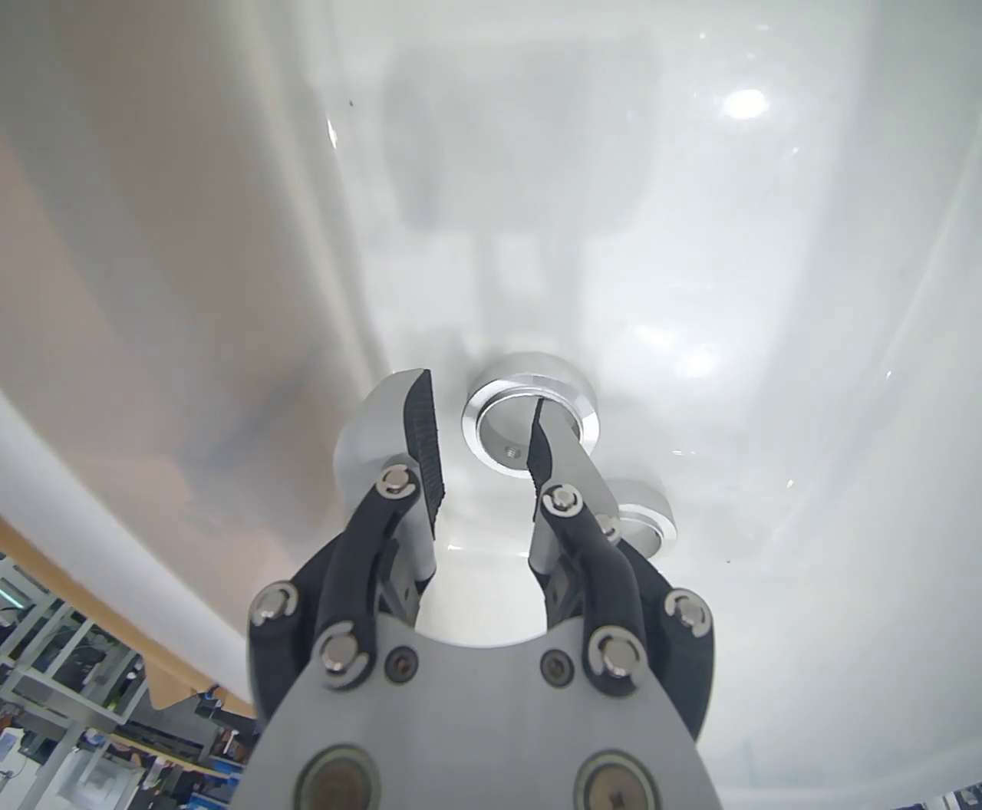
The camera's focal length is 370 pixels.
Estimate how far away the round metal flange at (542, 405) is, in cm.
13.2
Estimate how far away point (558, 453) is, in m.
0.104
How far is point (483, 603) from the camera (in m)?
0.234
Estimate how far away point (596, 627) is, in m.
0.064
